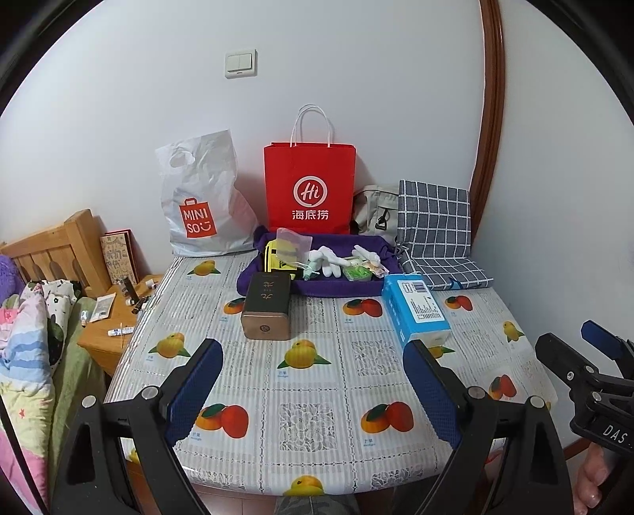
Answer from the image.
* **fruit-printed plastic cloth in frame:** yes
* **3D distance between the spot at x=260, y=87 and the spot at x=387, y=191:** 46 centimeters
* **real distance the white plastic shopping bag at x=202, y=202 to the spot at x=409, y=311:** 49 centimeters
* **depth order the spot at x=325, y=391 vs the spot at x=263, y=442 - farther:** the spot at x=325, y=391
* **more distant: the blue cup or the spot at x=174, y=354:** not found
